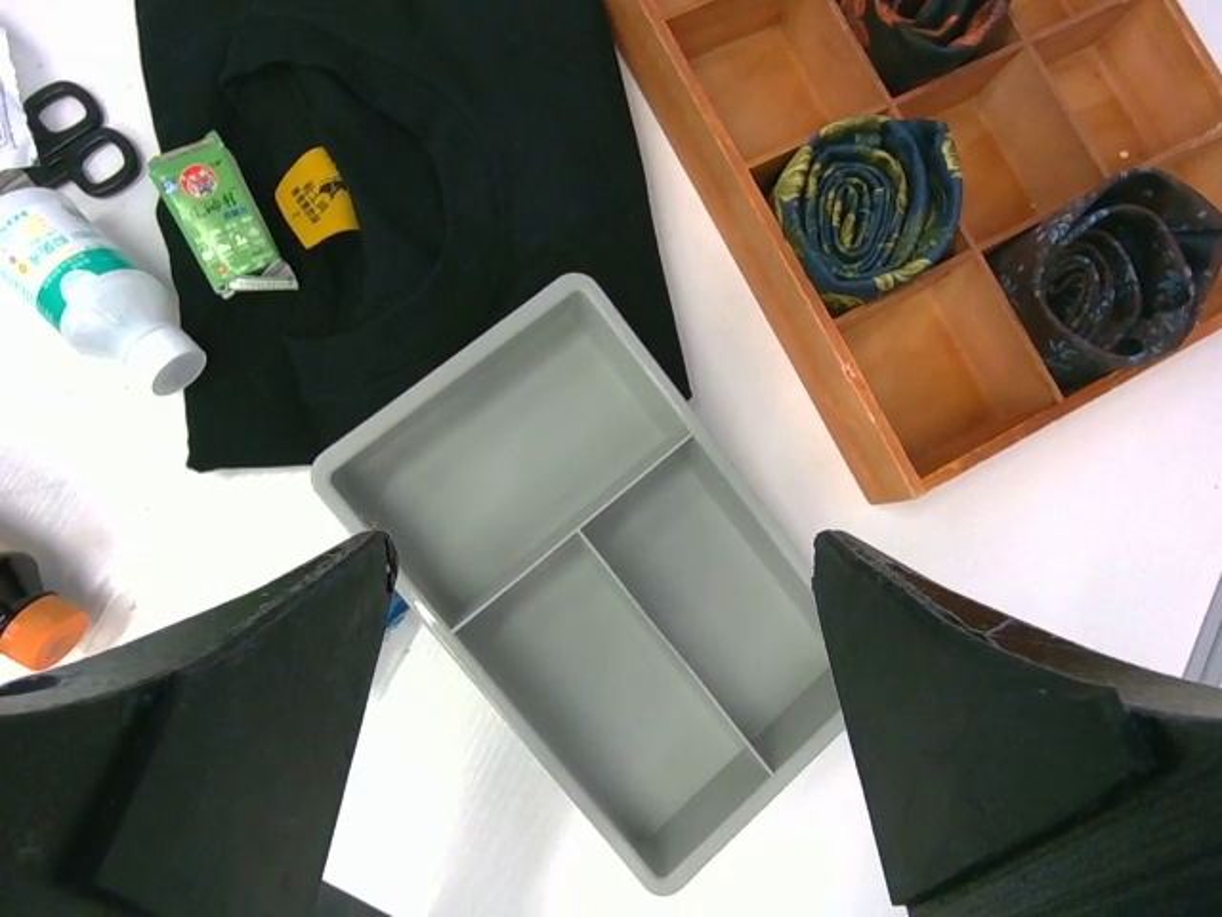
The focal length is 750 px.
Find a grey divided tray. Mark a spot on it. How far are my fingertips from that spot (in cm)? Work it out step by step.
Where the fingertips would meet: pixel (601, 545), depth: about 14.9 cm
Grey divided tray: pixel (596, 564), depth: about 35.3 cm
Ahead = object depth - fingertip depth = 35.3 - 14.9 = 20.4 cm
Right of the fingertips: about -0.5 cm
Down from the fingertips: about 3.2 cm
Straight-line distance = sqrt(ahead^2 + right^2 + down^2) = sqrt(20.4^2 + (-0.5)^2 + 3.2^2) = 20.7 cm
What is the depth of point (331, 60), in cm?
34.8
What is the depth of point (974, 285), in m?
0.363
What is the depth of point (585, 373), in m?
0.354
